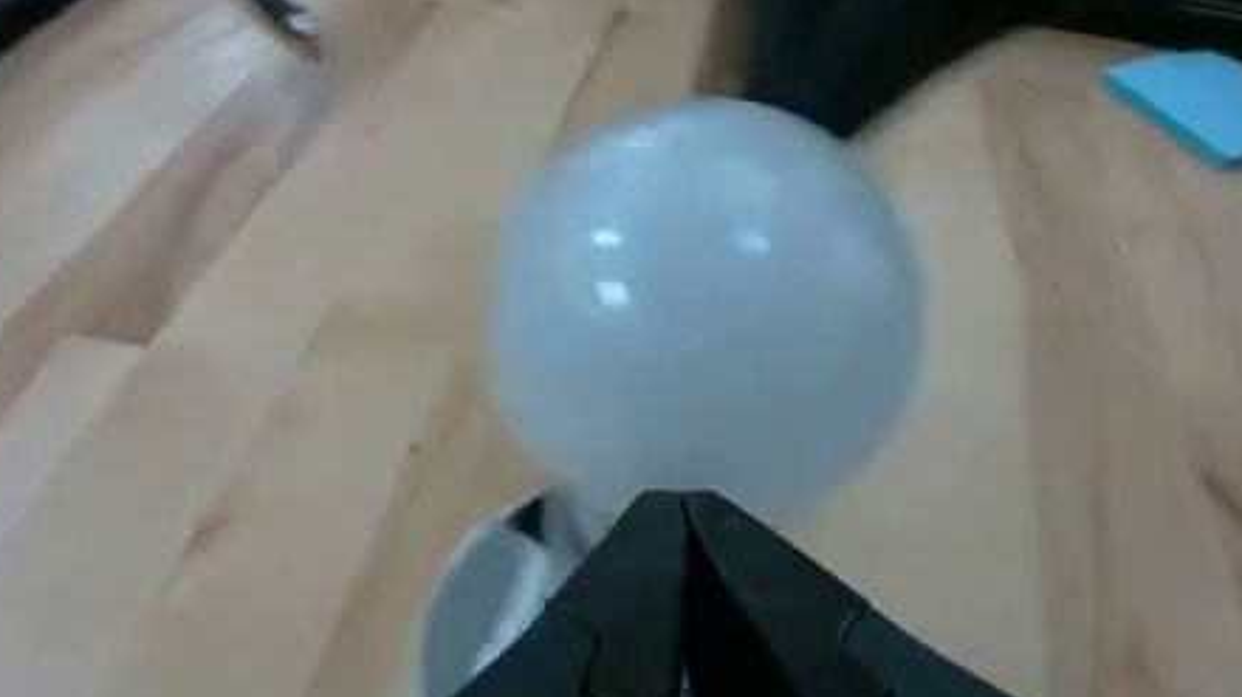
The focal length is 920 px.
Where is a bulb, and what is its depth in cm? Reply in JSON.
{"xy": [707, 314], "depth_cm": 11.5}
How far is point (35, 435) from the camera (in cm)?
25.4
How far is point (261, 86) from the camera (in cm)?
38.2
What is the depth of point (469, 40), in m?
0.420
